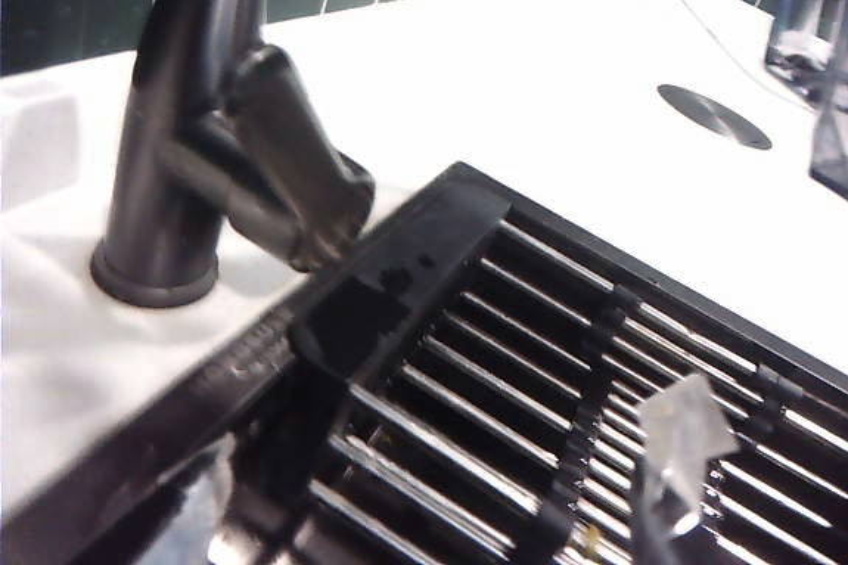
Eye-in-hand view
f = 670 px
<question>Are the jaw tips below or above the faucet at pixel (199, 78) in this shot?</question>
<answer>The jaw tips appear below the faucet at pixel (199, 78) in the shot.</answer>
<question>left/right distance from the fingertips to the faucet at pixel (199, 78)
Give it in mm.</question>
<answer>87 millimeters to the left, more or less.</answer>
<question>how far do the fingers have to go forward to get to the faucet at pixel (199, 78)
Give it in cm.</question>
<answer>It's 15 centimeters.</answer>
